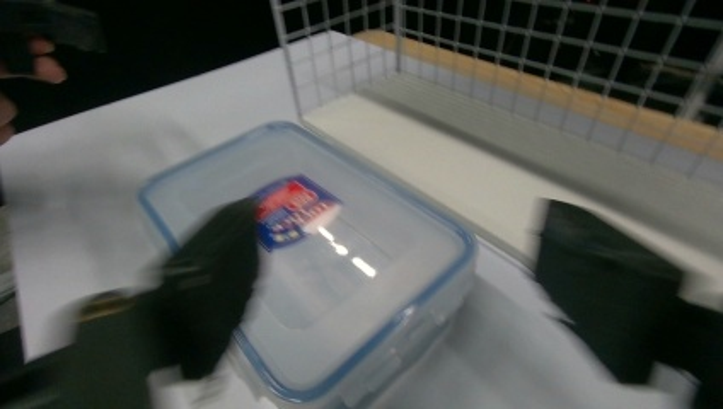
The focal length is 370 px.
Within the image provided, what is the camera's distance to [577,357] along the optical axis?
0.205 meters

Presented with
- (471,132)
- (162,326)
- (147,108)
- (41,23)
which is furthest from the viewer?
(147,108)

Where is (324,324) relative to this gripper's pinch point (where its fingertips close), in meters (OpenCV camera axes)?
(-0.024, 0.044, 0.043)

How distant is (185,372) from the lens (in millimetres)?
64

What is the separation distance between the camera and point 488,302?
0.768 feet

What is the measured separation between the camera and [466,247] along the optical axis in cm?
18.6

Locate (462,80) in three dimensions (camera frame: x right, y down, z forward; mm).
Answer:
(126, -152, 456)

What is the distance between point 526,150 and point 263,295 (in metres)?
0.264

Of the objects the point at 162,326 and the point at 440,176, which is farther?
the point at 440,176

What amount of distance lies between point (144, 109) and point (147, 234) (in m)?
0.241

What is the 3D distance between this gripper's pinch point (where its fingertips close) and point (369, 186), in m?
0.110

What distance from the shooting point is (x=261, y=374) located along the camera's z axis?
0.142 metres

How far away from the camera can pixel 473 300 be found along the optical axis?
0.236 m

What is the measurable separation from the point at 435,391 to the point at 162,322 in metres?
0.173

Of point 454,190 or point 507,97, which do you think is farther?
point 507,97

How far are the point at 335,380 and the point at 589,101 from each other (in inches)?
15.66

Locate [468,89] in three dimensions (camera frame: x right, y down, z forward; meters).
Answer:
(0.127, -0.135, 0.437)

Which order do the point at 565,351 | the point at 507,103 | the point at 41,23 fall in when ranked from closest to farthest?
the point at 565,351 < the point at 41,23 < the point at 507,103

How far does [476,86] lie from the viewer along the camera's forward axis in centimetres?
44.2

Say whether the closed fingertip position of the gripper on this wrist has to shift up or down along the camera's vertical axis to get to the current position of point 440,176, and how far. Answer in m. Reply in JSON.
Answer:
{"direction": "up", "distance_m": 0.030}

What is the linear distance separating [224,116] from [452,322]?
0.350 m

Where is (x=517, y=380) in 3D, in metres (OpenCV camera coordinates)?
(0.084, 0.095, 0.198)

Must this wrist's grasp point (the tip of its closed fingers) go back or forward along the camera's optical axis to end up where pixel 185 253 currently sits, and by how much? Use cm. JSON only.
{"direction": "back", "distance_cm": 4.6}

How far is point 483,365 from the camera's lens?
20.5 centimetres

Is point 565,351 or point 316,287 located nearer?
point 316,287

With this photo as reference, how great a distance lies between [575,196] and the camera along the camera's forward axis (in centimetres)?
28.0

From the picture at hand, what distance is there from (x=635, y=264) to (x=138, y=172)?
0.402 meters
